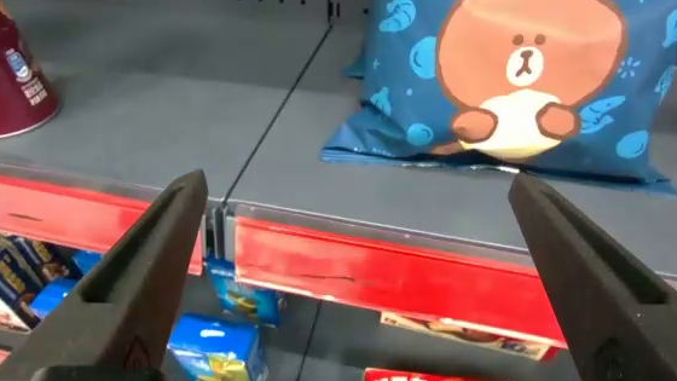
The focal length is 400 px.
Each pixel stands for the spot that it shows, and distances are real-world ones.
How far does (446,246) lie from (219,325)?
1.232 feet

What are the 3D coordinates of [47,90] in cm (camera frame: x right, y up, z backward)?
(-21.8, 7.6, -29.4)

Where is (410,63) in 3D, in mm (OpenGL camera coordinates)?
(41, 73, -229)

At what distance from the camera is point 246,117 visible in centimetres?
30.2

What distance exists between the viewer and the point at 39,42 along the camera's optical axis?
0.391 m

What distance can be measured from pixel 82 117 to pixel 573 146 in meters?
0.339

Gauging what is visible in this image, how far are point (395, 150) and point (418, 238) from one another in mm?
66

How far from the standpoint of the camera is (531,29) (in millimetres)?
214

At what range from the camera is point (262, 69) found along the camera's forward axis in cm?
35.8

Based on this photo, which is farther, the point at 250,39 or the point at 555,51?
the point at 250,39

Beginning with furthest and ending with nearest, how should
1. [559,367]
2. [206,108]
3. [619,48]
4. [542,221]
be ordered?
[559,367], [206,108], [619,48], [542,221]

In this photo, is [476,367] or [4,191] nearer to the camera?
[4,191]

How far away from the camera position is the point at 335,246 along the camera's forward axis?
22.1 cm

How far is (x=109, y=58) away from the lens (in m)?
0.372

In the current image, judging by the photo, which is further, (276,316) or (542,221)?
(276,316)

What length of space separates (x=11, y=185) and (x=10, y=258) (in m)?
0.413

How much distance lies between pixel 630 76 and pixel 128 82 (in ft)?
1.178

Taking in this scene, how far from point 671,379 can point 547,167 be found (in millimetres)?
204

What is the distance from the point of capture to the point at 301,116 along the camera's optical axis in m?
0.303

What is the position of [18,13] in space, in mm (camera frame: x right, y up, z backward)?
(-366, 202, -448)

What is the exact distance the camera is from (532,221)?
0.366 ft

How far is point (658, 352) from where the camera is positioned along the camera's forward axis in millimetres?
67

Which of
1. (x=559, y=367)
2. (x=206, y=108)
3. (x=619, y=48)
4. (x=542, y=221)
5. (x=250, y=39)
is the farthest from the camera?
(x=559, y=367)
